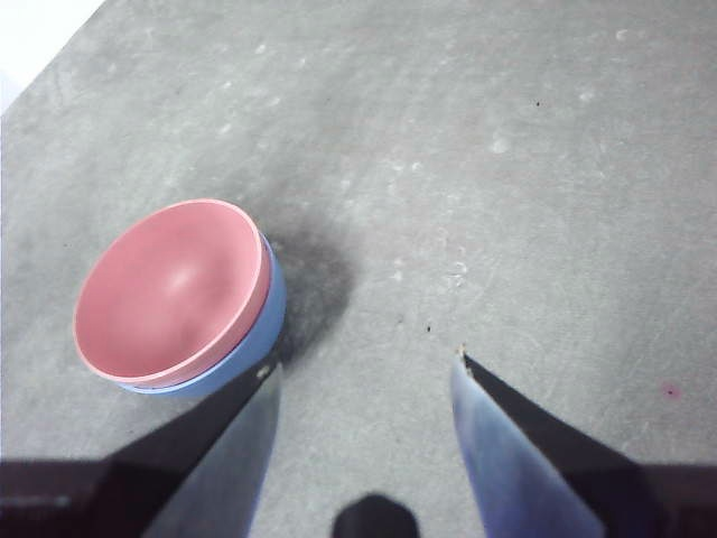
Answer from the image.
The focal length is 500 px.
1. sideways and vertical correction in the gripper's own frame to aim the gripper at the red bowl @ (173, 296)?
left: 0.163 meters, down: 0.105 meters
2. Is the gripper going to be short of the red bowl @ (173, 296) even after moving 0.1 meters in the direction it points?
yep
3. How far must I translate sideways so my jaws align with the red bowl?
left: 0.163 meters
